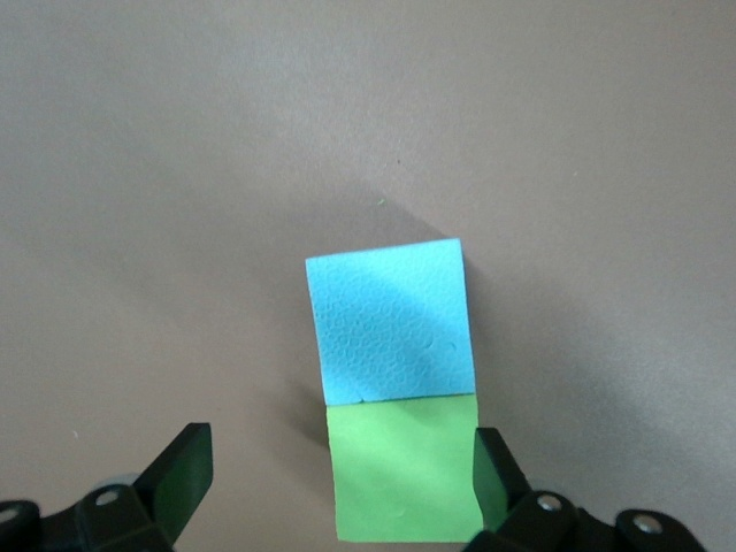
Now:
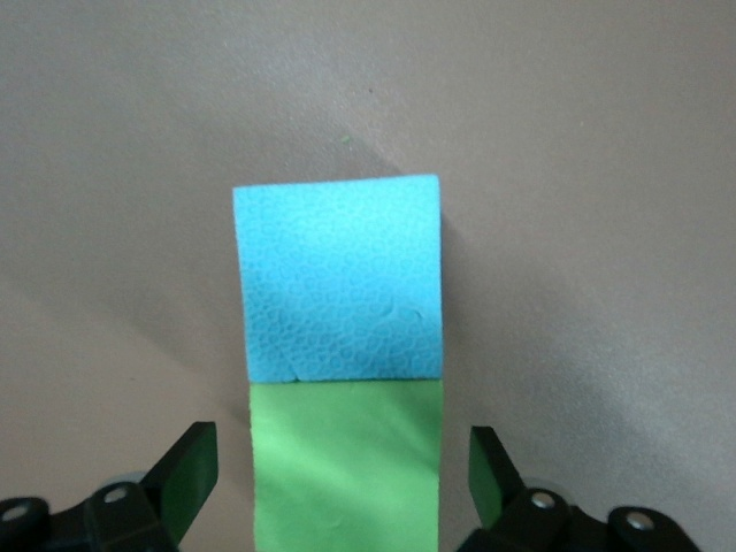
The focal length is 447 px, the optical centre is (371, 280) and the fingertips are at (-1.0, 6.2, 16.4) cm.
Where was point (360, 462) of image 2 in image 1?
[416, 463]
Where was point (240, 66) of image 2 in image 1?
[293, 151]
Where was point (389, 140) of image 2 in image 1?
[416, 200]
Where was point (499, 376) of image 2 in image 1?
[525, 387]
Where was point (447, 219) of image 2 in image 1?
[470, 260]
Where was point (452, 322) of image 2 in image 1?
[481, 344]
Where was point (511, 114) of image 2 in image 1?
[516, 171]
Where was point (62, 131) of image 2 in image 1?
[155, 213]
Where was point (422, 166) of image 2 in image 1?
[445, 219]
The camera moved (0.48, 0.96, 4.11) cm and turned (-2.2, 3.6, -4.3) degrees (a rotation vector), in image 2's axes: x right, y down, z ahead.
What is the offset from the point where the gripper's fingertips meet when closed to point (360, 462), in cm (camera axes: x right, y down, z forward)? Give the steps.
Match in image 1: (416, 463)
Lens distortion: small
Without the rotation = (416, 463) rotated by (2.2, -3.6, 4.3) degrees = (374, 444)
Shift in y = 444 - 462 = -18 px
Pixels from centre = 444 - 280 = 164 px
Depth = (focal length * move down - pixels from centre * move ahead) / shift = (447 * 0.96 - 164 * 4.11) / (-18) = (429.12 - 674.04) / (-18) = -244.92 / (-18) = 13.6 cm
Right of the camera = (x - centre x) * depth / focal length = (360 - 371) * 13.6 / 447 = -0.3 cm
Down from the camera = (y - centre y) * depth / focal length = (462 - 280) * 13.6 / 447 = 5.5 cm
From the fingertips = (right, down, depth) - fingertips = (-0.3, 5.5, 13.6) - (-1.0, 6.2, 16.4) = (0.7, -0.7, -2.8) cm
Between the fingers? maybe
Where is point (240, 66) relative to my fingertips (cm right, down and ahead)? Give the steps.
Match in image 1: (293, 151)
Lens distortion: small
Without the rotation = (293, 151) rotated by (2.2, -3.6, 4.3) degrees = (273, 124)
Shift in y = 124 - 66 = 58 px
Pixels from centre = 124 - 280 = -156 px
Depth = (focal length * move down - pixels from centre * move ahead) / shift = (447 * 0.96 - (-156) * 4.11) / 58 = (429.12 - (-641.16)) / 58 = 1070.28 / 58 = 18.5 cm
Right of the camera = (x - centre x) * depth / focal length = (240 - 371) * 18.5 / 447 = -5.4 cm
Down from the camera = (y - centre y) * depth / focal length = (66 - 280) * 18.5 / 447 = -8.9 cm
From the fingertips = (right, down, depth) - fingertips = (-5.4, -8.9, 18.5) - (-1.0, 6.2, 16.4) = (-4.4, -15.1, 2.1) cm
Between the fingers? no
